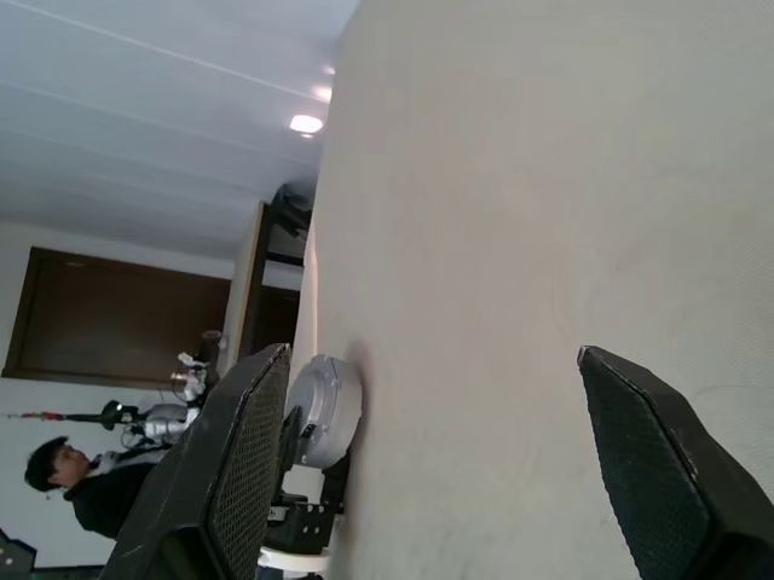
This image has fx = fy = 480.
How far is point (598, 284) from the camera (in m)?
0.213
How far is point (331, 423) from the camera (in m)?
0.410
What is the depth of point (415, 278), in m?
0.396
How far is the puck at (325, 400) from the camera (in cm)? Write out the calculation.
True size ≈ 9.8 cm
Endpoints: (311, 466), (335, 358)
Apparent size = √((335 − 311)² + (466 − 358)²) = 111 px
Depth = focal length × true size / apparent size = 480 × 9.8 / 111 = 42.4 cm
